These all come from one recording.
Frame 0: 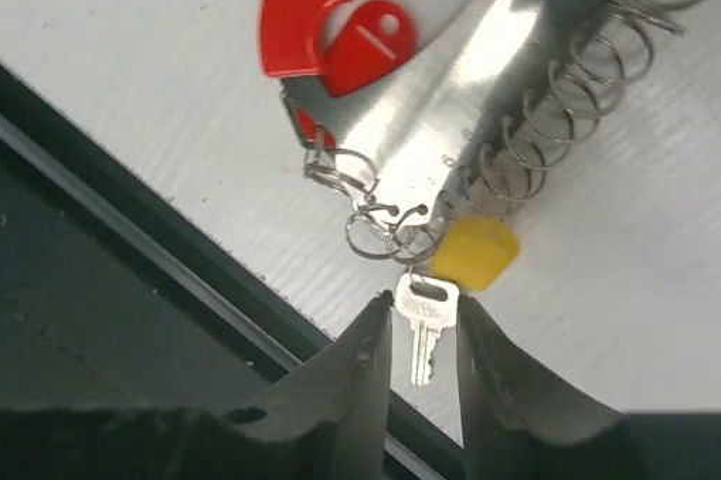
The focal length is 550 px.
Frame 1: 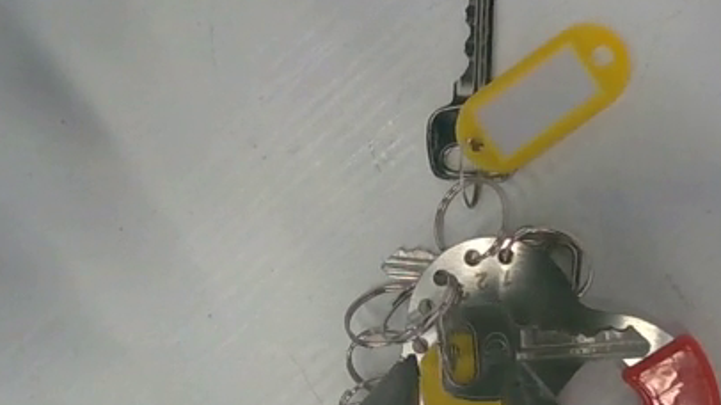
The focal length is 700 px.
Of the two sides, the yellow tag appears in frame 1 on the right.
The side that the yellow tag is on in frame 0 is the right.
